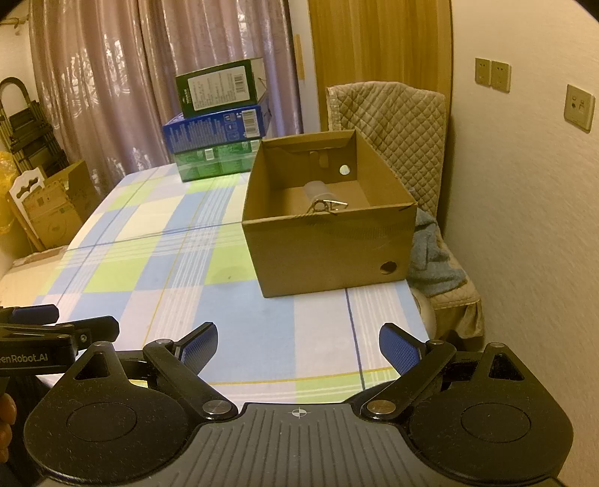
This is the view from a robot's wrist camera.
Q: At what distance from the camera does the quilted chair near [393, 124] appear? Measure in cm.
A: 81.7
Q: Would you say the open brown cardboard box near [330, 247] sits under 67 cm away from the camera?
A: yes
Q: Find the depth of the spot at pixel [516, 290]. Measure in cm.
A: 66.4
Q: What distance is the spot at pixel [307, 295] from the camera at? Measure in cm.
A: 40.1
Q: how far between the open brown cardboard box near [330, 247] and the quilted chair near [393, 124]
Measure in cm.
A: 69.4
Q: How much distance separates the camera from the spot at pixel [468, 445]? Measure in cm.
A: 3.9
